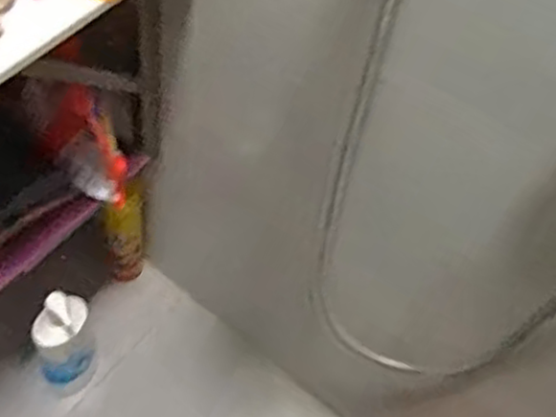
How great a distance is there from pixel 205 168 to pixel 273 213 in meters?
0.173

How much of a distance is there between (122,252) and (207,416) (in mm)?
319

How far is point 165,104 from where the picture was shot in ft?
3.265

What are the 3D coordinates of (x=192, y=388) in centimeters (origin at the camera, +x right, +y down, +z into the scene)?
(-14.6, 30.1, 125.6)

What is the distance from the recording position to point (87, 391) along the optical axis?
1282 millimetres

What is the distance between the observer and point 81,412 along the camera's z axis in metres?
1.256

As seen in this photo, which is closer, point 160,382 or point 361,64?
point 361,64

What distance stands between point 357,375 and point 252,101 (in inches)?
20.36

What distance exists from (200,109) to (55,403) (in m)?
0.604

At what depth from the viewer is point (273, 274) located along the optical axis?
1.418m

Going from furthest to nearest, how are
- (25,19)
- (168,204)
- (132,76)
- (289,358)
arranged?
1. (168,204)
2. (289,358)
3. (132,76)
4. (25,19)

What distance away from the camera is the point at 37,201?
980 millimetres

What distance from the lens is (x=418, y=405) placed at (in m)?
1.184

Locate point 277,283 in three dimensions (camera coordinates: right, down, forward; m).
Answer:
(-0.003, 0.139, 1.408)

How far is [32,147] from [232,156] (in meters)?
0.538

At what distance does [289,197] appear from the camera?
1376mm

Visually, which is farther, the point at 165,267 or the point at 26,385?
the point at 165,267

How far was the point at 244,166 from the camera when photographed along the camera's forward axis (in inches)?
57.31

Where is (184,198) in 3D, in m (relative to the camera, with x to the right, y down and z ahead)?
(-0.191, -0.020, 1.491)

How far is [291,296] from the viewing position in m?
1.379

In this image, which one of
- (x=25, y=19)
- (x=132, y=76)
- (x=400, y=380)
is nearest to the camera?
(x=25, y=19)

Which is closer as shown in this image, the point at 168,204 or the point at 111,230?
the point at 111,230

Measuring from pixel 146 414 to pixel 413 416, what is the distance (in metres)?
0.429
